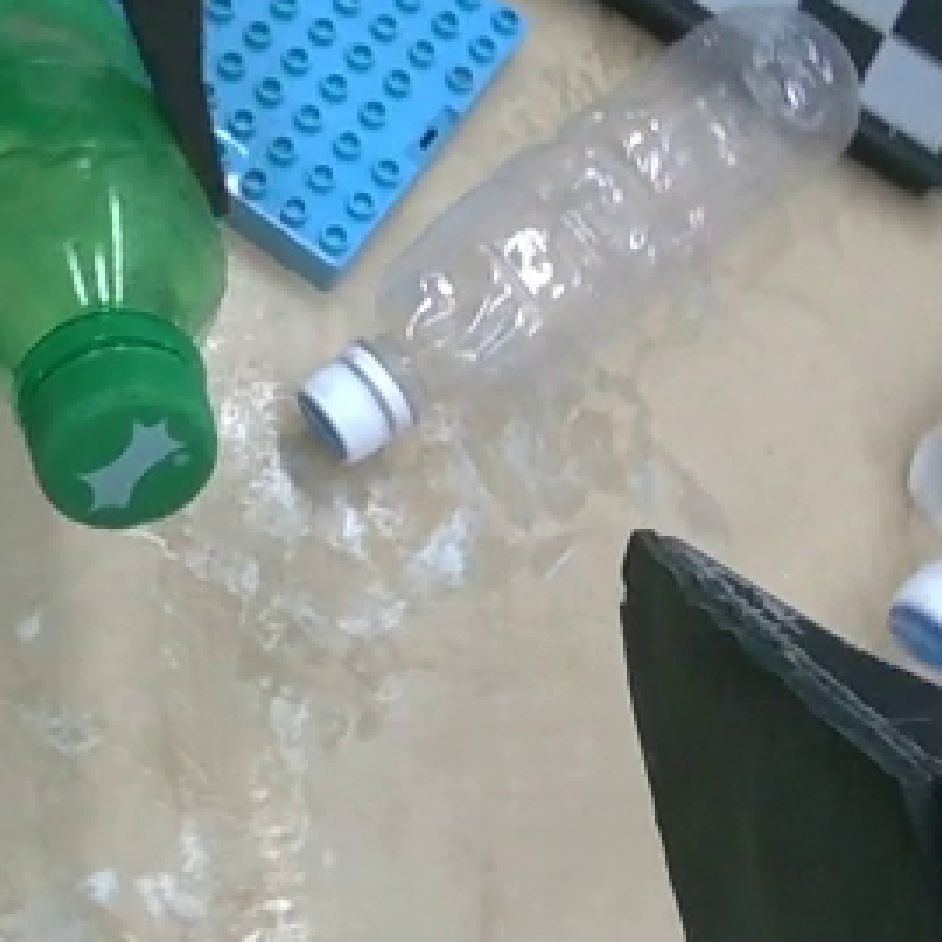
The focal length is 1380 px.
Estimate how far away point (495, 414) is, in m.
0.46
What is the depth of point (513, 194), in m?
0.42
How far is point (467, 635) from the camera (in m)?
0.43
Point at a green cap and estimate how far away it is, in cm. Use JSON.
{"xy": [117, 418], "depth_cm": 21.1}
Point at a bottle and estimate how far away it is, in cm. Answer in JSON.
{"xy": [71, 239], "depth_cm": 23.6}
